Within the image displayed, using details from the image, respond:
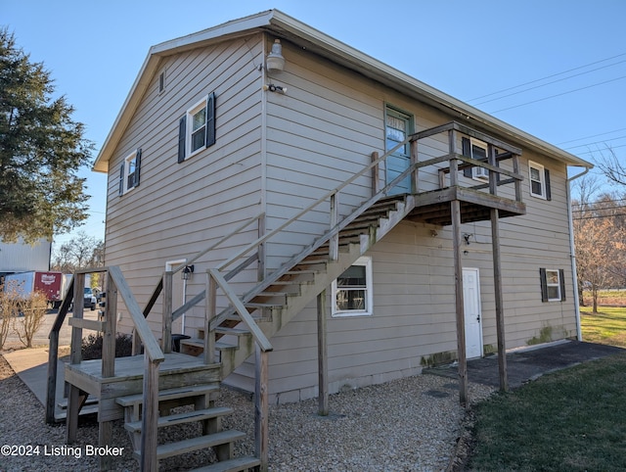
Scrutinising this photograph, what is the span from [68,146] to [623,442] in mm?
16197

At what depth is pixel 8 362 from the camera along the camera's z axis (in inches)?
347

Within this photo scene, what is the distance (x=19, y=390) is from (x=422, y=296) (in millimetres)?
7303

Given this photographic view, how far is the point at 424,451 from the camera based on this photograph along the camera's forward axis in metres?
4.16

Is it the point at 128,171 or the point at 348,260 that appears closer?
the point at 348,260

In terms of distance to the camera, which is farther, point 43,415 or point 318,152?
point 318,152

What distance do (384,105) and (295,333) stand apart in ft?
15.7

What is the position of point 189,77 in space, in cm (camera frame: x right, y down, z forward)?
(-262, -335, 859)

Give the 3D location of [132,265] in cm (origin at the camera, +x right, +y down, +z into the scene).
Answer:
(-473, 78, 1062)

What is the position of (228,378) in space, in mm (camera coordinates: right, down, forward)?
(-1341, 2255, 6426)

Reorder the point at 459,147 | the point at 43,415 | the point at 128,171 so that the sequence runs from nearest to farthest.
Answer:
the point at 43,415 < the point at 459,147 < the point at 128,171

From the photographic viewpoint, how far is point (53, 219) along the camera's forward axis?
46.9ft

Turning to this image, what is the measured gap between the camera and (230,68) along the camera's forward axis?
7.20 meters

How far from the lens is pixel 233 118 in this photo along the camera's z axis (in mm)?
6969

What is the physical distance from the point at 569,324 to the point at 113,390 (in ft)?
43.1

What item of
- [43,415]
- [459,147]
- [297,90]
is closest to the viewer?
[43,415]

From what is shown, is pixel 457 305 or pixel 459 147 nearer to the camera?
pixel 457 305

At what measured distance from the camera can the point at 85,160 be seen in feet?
48.0

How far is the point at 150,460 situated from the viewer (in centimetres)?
299

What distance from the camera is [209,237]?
7305mm

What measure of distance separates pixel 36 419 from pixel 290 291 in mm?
3644

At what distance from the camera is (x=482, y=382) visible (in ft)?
23.1

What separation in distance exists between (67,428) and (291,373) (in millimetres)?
2871
